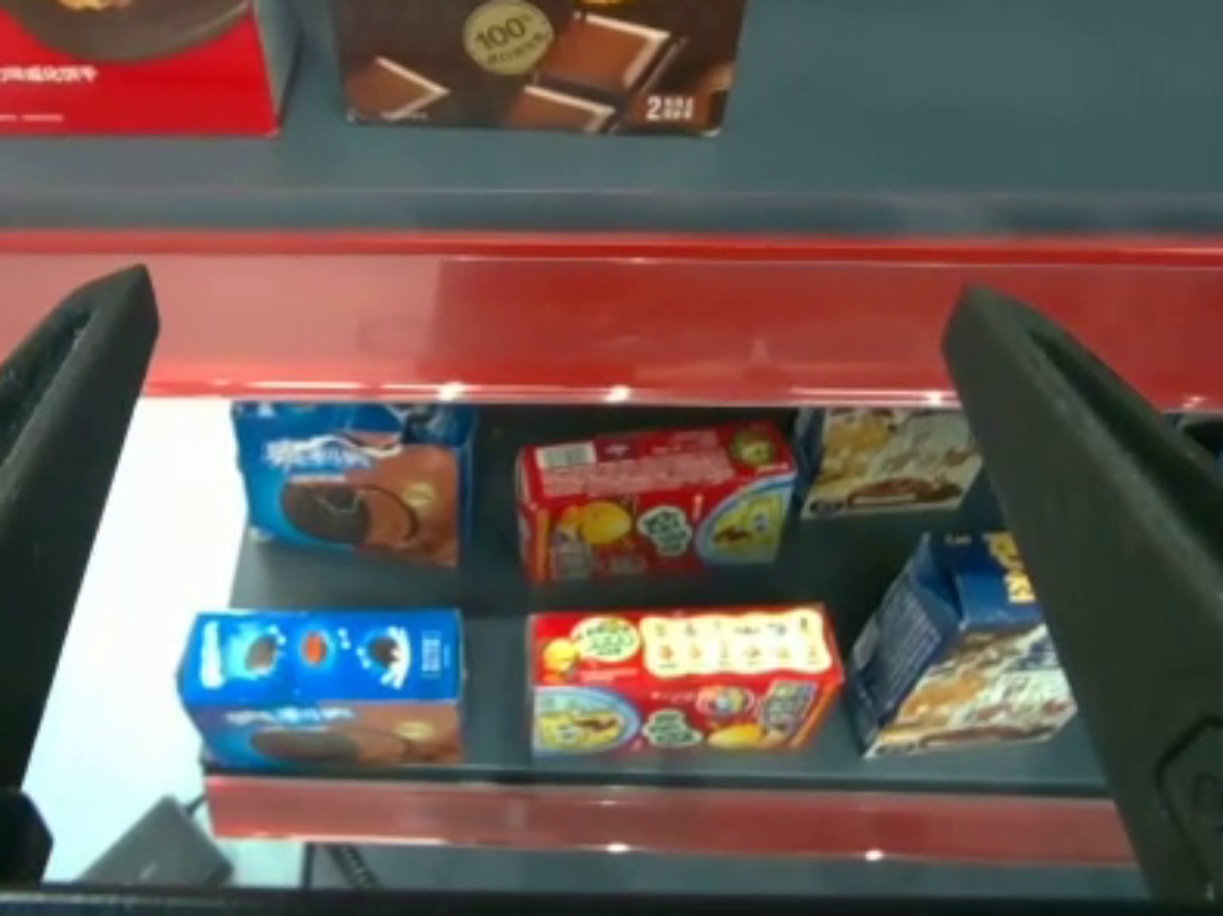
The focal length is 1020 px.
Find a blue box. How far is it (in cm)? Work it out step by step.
Pixel: (321, 684)
Opposite edges: (181, 690), (460, 690)
Span in pixels = 460 − 181 = 279 px
Real span ≈ 13.1 cm
Depth = focal length × real span / span in pixels = 1020 × 13.1 / 279 = 47.9 cm
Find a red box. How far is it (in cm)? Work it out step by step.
Pixel: (656, 498)
Opposite edges: (517, 519), (792, 486)
Span in pixels = √((792 − 517)² + (519 − 486)²) = 277 px
Real span ≈ 14.5 cm
Depth = focal length × real span / span in pixels = 1020 × 14.5 / 277 = 53.4 cm
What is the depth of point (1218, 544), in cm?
8.8
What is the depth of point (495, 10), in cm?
21.4
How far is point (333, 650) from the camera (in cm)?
48.0
